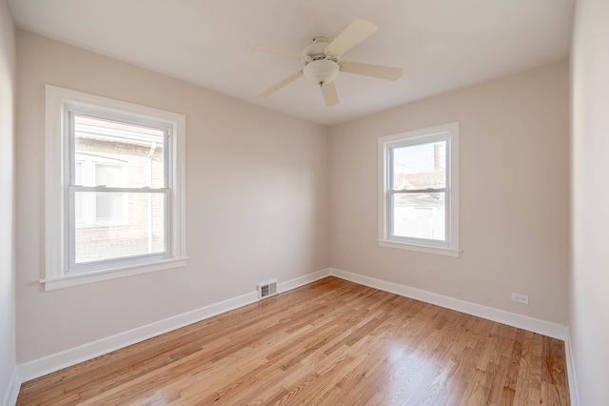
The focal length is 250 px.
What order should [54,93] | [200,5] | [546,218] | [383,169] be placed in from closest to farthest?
[200,5] < [54,93] < [546,218] < [383,169]

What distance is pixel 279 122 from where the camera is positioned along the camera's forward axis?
368 cm

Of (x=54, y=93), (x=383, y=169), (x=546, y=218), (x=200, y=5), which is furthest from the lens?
(x=383, y=169)

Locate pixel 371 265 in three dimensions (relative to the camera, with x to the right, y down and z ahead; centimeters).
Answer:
(103, 95, 389)

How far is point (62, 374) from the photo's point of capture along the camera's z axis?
1959 millimetres

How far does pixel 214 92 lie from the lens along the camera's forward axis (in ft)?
9.75

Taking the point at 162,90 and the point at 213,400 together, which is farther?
the point at 162,90

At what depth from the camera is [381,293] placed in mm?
3609

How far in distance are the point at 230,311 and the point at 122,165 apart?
1973mm

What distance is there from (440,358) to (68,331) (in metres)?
3.07

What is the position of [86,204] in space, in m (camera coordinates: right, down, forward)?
(-1.91, 0.01, 2.22)

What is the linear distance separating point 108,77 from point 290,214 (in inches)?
102

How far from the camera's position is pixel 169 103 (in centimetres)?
263

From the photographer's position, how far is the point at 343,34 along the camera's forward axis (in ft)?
4.81

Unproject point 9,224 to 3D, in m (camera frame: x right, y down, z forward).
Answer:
(-1.93, 0.14, 1.66)

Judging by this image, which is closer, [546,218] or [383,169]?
[546,218]

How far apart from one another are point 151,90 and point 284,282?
9.39 ft

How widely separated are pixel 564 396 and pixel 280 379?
1.93 meters

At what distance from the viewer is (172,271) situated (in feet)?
8.74

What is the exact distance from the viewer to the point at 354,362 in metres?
2.10

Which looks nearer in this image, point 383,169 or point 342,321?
point 342,321

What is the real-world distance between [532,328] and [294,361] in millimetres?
2390

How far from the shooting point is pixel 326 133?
14.6ft
